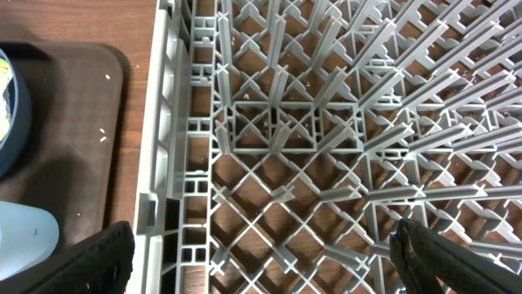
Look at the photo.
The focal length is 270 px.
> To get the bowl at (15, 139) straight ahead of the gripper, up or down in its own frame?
The gripper should go down.
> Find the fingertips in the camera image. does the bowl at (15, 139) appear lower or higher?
The bowl at (15, 139) is higher in the camera image.
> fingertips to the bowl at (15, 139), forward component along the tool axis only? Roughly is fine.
Looks like 6 inches.
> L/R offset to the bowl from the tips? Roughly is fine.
Something like 9 inches left.
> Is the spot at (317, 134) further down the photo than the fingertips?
No.
